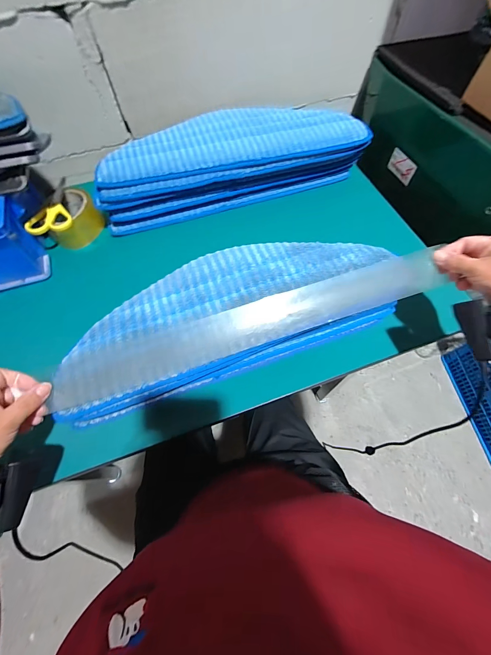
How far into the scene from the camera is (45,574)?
0.888 m

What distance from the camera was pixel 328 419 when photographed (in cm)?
109.0

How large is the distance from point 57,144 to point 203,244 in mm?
343

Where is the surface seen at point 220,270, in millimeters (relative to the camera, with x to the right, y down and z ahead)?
(-37, -82, 407)

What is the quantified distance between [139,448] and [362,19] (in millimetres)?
901

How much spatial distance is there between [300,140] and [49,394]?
573 mm

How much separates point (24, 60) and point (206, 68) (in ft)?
1.012

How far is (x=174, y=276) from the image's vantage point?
408 mm

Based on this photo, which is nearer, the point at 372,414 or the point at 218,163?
the point at 218,163

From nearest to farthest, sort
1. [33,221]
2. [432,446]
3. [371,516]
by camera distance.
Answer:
1. [371,516]
2. [33,221]
3. [432,446]

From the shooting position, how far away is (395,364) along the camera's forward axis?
46.58 inches

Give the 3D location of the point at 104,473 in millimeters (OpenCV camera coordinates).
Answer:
(-499, 517, 995)

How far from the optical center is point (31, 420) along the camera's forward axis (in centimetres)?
31.9

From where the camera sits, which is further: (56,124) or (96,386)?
(56,124)

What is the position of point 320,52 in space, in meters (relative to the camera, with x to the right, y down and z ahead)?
(0.161, -0.596, 0.609)

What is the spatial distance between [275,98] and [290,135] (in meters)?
0.211

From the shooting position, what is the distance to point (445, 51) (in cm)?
69.0

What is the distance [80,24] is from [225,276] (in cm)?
46.6

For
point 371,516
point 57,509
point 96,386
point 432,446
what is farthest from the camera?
point 432,446

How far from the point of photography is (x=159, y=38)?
19.27 inches

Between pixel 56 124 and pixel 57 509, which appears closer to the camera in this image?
pixel 56 124

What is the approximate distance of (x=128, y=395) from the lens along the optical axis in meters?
0.348

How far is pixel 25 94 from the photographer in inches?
19.02
